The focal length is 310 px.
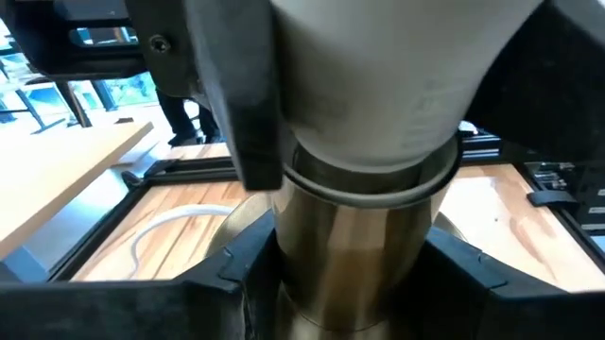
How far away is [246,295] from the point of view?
62 millimetres

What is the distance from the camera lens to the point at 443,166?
0.061m

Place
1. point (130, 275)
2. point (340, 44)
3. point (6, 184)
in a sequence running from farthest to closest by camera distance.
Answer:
point (6, 184) → point (130, 275) → point (340, 44)

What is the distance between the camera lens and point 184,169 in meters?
0.628

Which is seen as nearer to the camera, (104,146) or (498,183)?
(498,183)

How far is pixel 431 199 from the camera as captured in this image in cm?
6.1

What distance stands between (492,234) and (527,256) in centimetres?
4.3

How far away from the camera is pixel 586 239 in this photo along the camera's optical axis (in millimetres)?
364

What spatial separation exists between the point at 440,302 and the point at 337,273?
2.6 centimetres

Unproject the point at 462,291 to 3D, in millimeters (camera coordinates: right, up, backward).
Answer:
(33, -25, -64)

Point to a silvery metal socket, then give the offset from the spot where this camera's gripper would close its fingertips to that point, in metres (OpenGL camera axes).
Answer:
[354, 237], offset (0.000, 0.005, 0.045)

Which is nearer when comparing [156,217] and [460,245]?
[460,245]

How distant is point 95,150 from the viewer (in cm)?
63.7

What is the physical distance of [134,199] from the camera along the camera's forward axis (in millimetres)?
572

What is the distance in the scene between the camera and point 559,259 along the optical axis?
350mm

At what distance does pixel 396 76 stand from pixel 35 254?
618 mm

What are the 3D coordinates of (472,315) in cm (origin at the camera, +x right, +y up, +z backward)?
(3.4, -2.9, -6.1)
